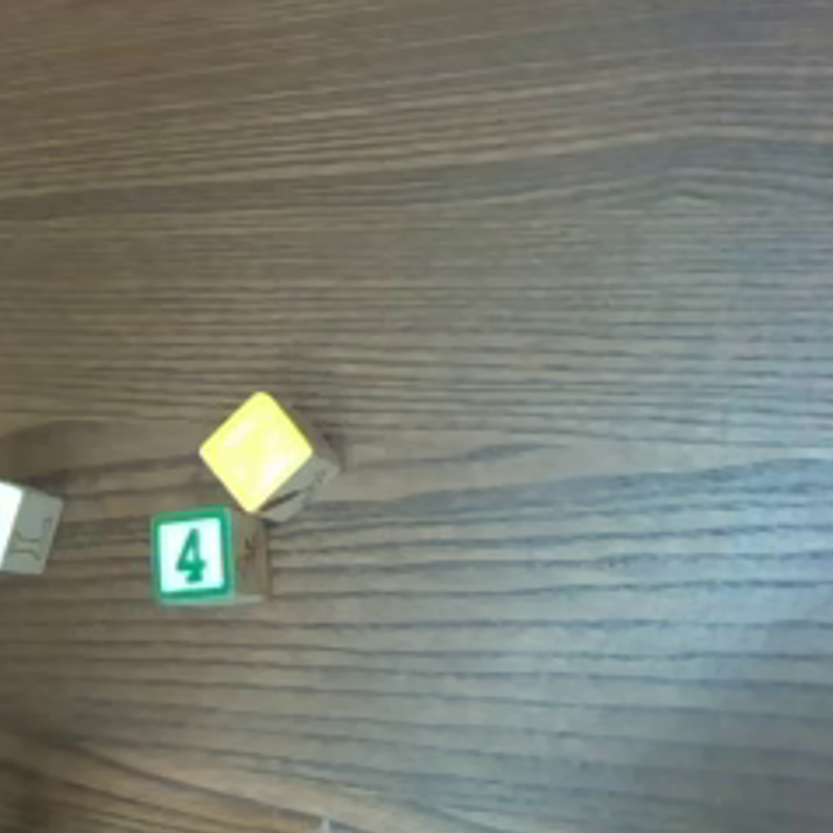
Which way should the green-numbered cube at (x=208, y=540) be pushed to move it toward the middle of the photo, right or left?

right

If this image were projected onto a see-through screen, is the yellow cube at (x=267, y=460) on the right or left for viewers behind the screen?

right

Is the green-numbered cube at (x=208, y=540)'s pixel x-coordinate less than half the image width?

yes

Is the yellow cube at (x=267, y=460) closest to the left or right edge of the photo?

left

